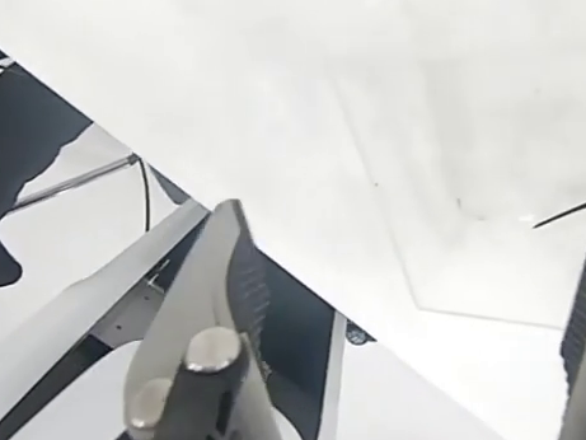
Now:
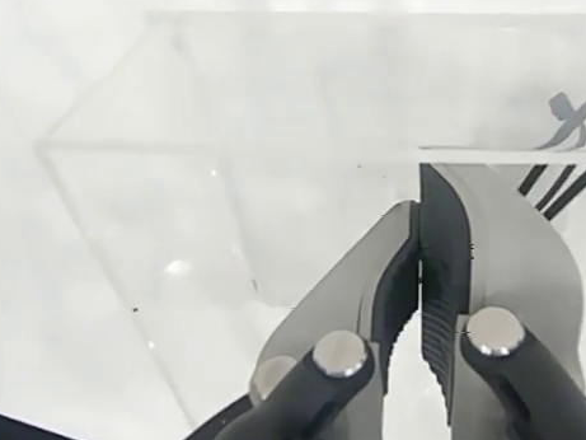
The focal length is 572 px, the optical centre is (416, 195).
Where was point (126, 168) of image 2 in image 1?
[479, 63]
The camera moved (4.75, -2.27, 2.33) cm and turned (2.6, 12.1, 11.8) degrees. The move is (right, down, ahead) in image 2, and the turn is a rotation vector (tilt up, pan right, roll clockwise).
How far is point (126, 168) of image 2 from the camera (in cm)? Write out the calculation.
Same point in image 1: (479, 63)
Lens distortion: small
Corrected for the turn = (479, 63) rotated by (-2.6, -12.1, -11.8) degrees = (333, 92)
Parallax in x = 333 - 126 = 207 px
Pixels from centre = 333 - 416 = -83 px
Depth = (focal length * move right - pixels from centre * move ahead) / parallax = (572 * 4.75 - (-83) * 2.33) / 207 = (2717 - (-193.39)) / 207 = 2910.39 / 207 = 14.1 cm
